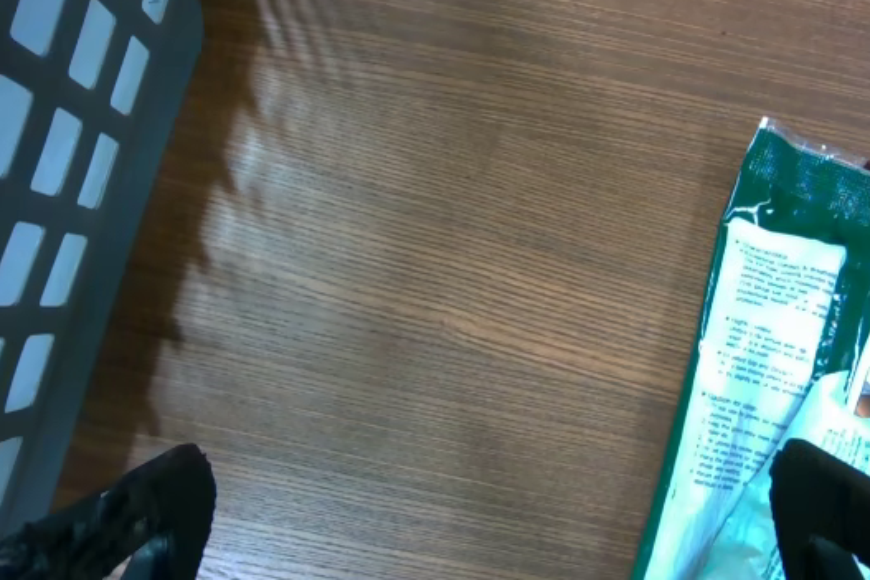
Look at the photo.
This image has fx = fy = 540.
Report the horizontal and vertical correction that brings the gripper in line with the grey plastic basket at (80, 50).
It needs 12.8 centimeters left and 6.5 centimeters up.

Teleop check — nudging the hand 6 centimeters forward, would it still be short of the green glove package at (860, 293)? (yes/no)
Yes

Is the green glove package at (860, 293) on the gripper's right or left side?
Should be right.

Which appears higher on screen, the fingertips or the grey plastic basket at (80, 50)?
In the picture, the grey plastic basket at (80, 50) appears higher than the fingertips.

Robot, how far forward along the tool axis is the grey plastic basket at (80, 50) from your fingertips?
10.9 centimeters along the approach axis.

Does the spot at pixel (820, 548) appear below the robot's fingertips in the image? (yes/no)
Yes.

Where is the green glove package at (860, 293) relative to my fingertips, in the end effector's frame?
Move the gripper 16.0 centimeters right, 3.3 centimeters down and 13.6 centimeters forward.

